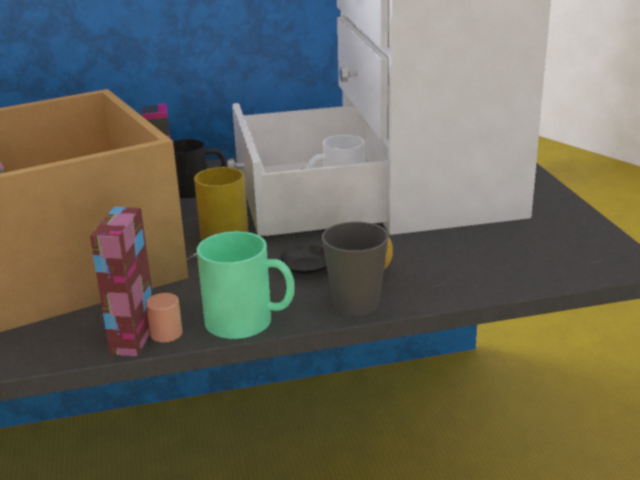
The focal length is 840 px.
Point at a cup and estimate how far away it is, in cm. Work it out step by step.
Position in the image: (355, 267)
Edges: (355, 221), (355, 315)
Size in the image = 315 − 221 = 94 px
Real size ≈ 13.2 cm
Depth = focal length × real size / size in the image = 840 × 13.2 / 94 = 118.0 cm
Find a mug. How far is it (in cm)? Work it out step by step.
Position in the image: (221, 201)
Edges: (197, 205), (245, 200)
Size in the image = √((245 − 197)² + (205 − 200)²) = 48 px
Real size ≈ 7.6 cm
Depth = focal length × real size / size in the image = 840 × 7.6 / 48 = 133.0 cm
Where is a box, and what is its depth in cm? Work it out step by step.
Position in the image: (123, 279)
Edges: (113, 208), (134, 355)
Size in the image = √((134 − 113)² + (355 − 208)²) = 148 px
Real size ≈ 19.2 cm
Depth = focal length × real size / size in the image = 840 × 19.2 / 148 = 109.0 cm
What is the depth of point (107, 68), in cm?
162.4
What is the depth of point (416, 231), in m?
1.397
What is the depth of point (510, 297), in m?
1.202
